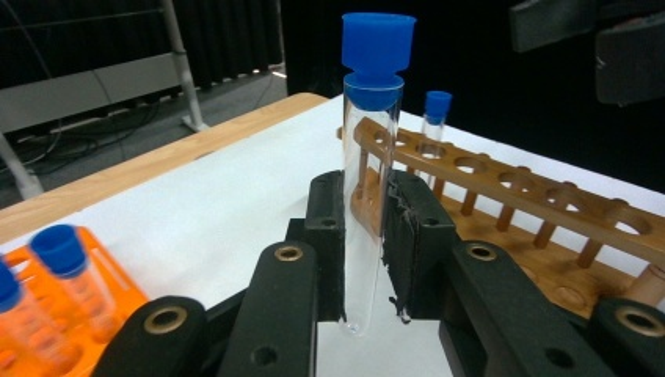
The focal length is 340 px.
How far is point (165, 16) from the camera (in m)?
1.448
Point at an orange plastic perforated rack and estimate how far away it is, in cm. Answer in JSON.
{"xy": [39, 283], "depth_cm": 20.2}
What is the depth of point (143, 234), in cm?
30.2
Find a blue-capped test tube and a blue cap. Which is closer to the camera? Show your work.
Blue-capped test tube: at (377, 36), depth ≈ 6.1 cm
Blue cap: at (57, 247), depth ≈ 13.5 cm
Depths: 6.1 < 13.5
Closer: blue-capped test tube
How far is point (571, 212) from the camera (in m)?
0.194
